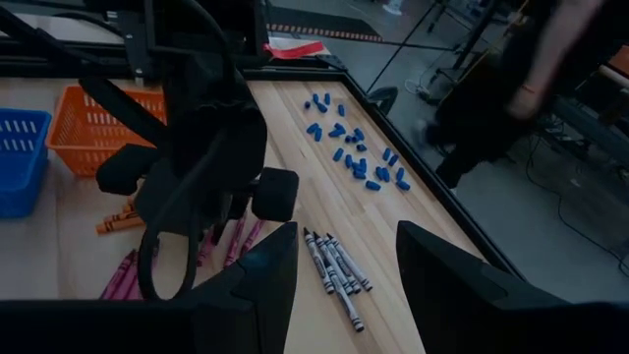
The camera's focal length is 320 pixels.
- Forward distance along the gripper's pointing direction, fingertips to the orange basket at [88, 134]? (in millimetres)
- 311 mm
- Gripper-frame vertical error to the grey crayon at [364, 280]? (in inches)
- Down by 7.9 in
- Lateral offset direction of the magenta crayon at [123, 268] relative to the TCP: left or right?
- Left
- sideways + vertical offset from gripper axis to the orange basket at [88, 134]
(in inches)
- Left by 12.1 in, down by 1.4 in
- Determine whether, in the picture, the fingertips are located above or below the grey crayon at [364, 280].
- Above
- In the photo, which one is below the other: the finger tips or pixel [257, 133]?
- The finger tips
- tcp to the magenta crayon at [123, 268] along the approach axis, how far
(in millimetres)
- 168 mm
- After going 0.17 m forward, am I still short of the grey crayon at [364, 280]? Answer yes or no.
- Yes
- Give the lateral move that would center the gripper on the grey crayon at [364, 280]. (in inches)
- Right by 1.8 in
